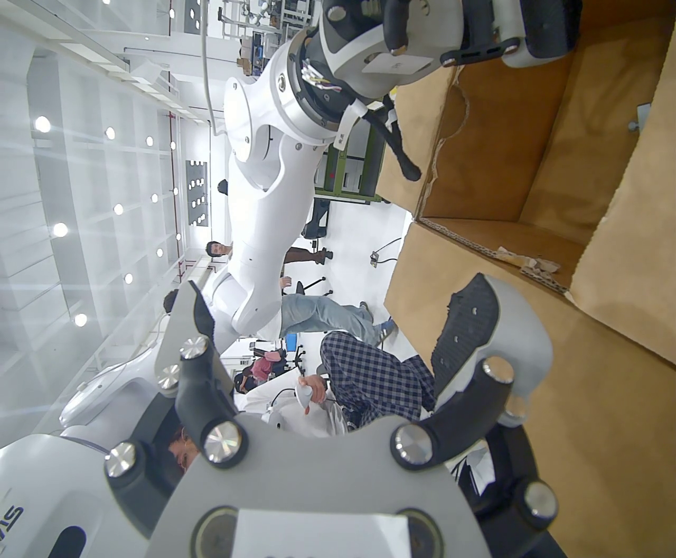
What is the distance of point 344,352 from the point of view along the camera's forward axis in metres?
0.81

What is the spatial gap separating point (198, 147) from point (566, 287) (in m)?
6.84

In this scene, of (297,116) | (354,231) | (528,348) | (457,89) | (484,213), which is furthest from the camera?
(354,231)

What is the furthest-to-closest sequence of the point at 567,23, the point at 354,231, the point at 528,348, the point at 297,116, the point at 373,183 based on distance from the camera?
the point at 354,231, the point at 373,183, the point at 297,116, the point at 567,23, the point at 528,348

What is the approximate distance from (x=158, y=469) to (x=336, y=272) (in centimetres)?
304.1

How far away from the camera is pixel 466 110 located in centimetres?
24.9

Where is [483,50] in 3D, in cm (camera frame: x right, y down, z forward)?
(8.7, -12.3, 13.2)

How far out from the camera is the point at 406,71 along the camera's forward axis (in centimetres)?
14.6

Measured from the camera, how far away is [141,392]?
0.38 metres

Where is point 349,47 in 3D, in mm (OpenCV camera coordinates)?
(11, -115, 125)

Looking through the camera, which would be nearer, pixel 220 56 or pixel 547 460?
pixel 547 460

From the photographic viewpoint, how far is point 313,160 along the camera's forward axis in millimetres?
236

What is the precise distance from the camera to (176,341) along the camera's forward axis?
87 millimetres

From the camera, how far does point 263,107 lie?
0.20 m

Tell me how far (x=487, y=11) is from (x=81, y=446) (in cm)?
52.1

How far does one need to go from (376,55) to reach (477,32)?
0.06 m

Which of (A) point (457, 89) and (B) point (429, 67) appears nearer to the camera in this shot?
(B) point (429, 67)

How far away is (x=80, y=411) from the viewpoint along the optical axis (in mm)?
318

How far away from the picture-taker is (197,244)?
19.780 ft

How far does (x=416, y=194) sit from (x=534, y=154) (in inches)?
6.02

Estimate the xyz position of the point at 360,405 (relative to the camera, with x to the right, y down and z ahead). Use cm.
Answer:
(10.6, 46.8, 85.6)

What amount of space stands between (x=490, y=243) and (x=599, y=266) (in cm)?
10.7

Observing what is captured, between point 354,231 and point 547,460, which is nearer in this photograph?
point 547,460
